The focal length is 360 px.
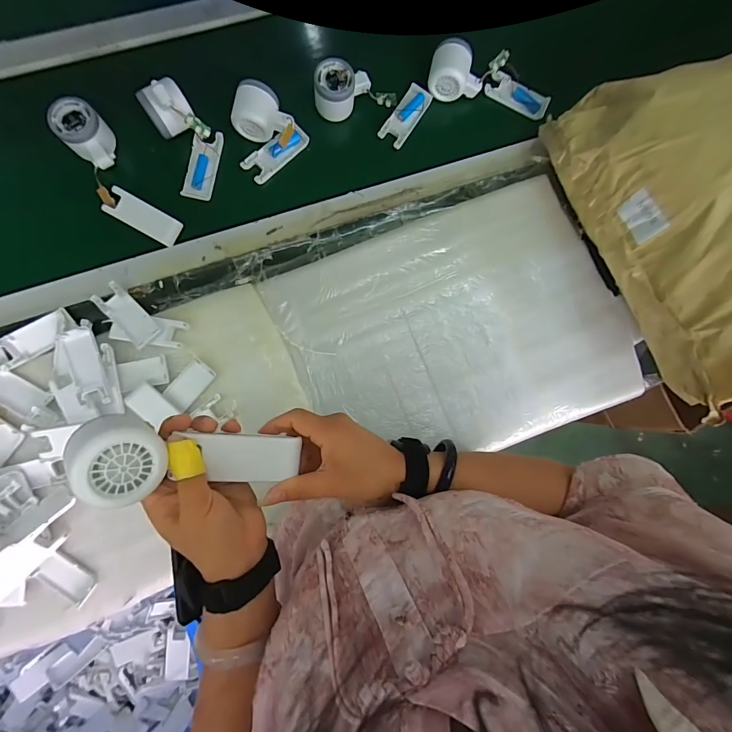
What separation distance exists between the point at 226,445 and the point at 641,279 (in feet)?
1.780

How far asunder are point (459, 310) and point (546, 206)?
8.75 inches

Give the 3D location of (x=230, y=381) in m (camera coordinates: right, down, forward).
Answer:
(-0.192, 0.022, 0.506)

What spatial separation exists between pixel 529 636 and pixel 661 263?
46.8 cm

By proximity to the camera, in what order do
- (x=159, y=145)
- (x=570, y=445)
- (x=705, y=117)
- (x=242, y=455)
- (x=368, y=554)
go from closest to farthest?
(x=368, y=554), (x=242, y=455), (x=705, y=117), (x=159, y=145), (x=570, y=445)

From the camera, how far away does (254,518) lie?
29.9cm

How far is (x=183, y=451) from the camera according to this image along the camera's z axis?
10.85 inches

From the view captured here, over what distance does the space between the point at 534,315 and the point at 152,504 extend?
532mm

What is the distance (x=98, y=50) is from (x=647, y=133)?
0.755 m

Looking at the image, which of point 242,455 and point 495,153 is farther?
point 495,153

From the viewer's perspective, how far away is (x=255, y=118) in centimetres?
49.6

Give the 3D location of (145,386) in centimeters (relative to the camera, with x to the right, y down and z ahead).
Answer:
(-29.6, 2.8, 48.0)

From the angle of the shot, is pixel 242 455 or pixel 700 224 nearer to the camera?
pixel 242 455

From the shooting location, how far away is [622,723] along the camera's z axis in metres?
0.162

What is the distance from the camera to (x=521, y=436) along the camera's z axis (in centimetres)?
54.9

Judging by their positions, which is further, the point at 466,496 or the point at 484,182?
the point at 484,182

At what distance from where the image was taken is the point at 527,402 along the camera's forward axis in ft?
1.811

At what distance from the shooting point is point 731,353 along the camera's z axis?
16.06 inches

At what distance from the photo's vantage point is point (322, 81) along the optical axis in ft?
1.667

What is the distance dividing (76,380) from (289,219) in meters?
0.361

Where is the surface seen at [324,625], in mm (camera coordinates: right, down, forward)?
(-27, 172, 237)

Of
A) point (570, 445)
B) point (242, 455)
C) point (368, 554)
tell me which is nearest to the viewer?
point (368, 554)

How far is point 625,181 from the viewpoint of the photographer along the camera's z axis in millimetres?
459
